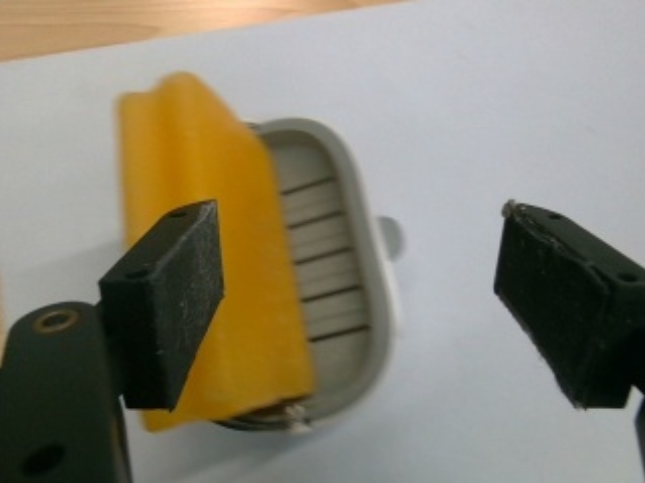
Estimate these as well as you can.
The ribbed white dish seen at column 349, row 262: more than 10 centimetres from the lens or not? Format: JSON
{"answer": true}
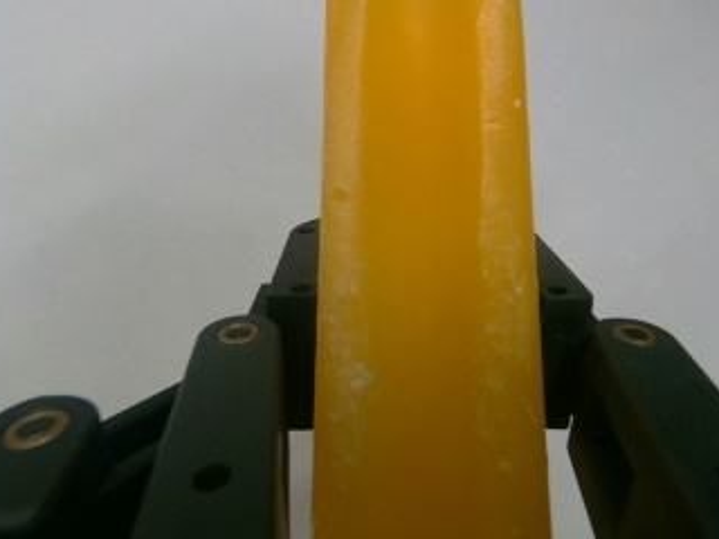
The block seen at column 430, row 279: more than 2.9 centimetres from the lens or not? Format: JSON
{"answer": true}
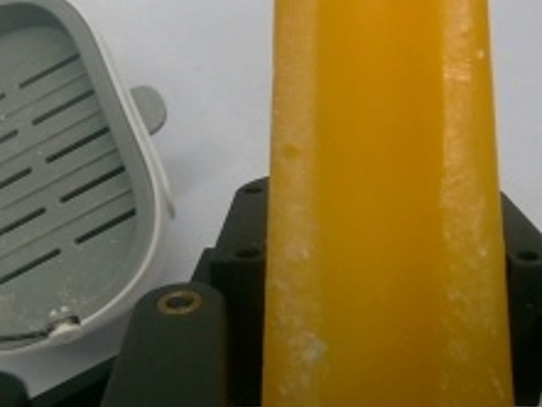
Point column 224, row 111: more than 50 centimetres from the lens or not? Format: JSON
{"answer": false}
